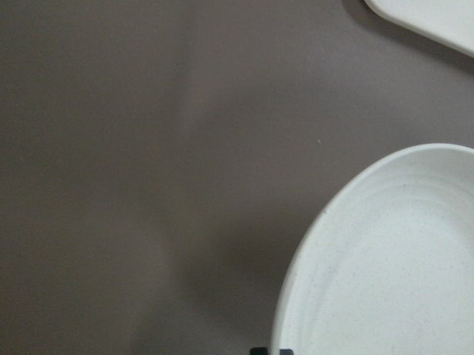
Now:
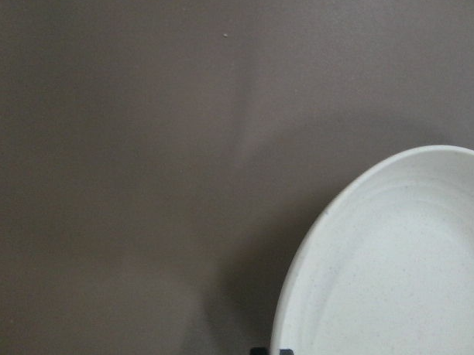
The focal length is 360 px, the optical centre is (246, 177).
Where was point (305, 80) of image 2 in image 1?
hidden
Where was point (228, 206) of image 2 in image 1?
hidden
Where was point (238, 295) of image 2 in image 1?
hidden
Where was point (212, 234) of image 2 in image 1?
hidden
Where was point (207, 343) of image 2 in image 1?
out of view
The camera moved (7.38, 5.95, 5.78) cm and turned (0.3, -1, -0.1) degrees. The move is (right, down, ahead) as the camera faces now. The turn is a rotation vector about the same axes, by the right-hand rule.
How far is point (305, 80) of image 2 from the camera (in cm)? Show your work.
Same point in image 1: hidden, so can't triangulate
Depth ≈ 20.5 cm
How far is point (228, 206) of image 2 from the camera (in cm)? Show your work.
Same point in image 1: hidden, so can't triangulate
Depth ≈ 19.6 cm
